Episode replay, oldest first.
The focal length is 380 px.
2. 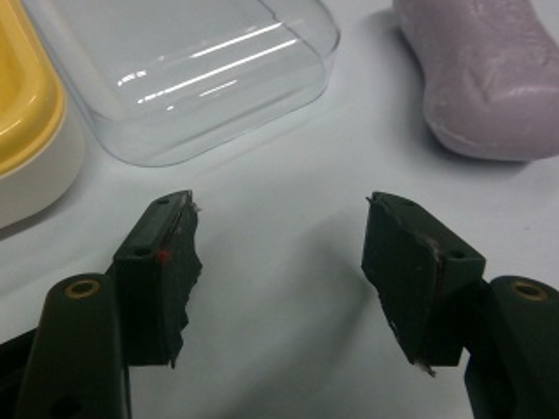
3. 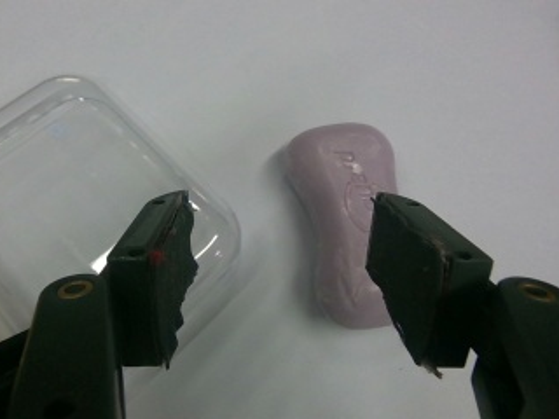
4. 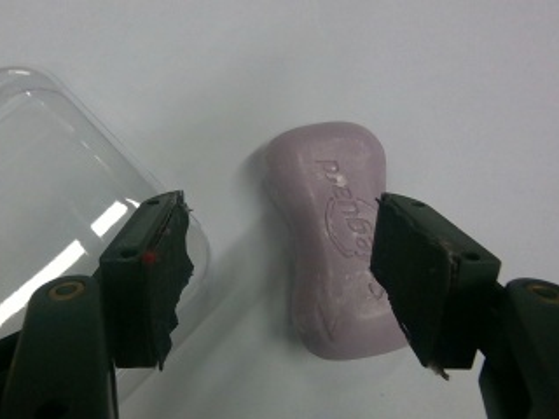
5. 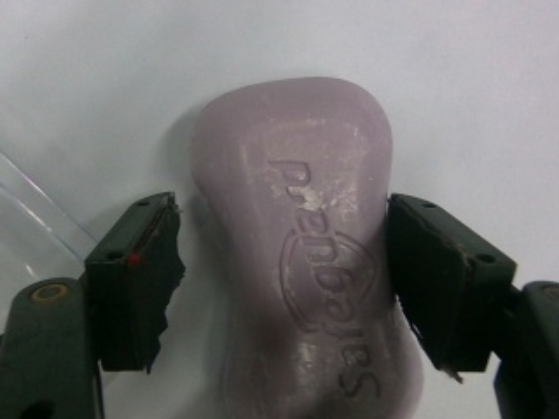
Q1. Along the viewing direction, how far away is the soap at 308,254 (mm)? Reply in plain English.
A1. The soap at 308,254 appears at a camera distance of 76 millimetres.

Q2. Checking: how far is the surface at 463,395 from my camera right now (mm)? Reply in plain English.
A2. Relative to the camera, the surface at 463,395 sits at a depth of 125 millimetres.

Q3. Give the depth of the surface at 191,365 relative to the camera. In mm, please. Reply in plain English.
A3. The estimated depth of the surface at 191,365 from the camera is 110 millimetres.

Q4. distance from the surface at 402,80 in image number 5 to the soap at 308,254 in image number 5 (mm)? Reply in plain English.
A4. From the surface at 402,80 in image number 5 to the soap at 308,254 in image number 5 it is 74 millimetres.

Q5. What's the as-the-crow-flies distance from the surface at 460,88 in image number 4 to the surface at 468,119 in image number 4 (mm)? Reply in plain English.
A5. The distance from the surface at 460,88 in image number 4 to the surface at 468,119 in image number 4 is 18 millimetres.

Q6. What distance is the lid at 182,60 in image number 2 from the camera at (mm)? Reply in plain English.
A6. The lid at 182,60 in image number 2 appears at a camera distance of 149 millimetres.

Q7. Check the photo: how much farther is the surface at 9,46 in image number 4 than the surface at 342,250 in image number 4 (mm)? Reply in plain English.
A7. The depth of the surface at 9,46 in image number 4 minus the depth of the surface at 342,250 in image number 4 comes out to 38 millimetres.

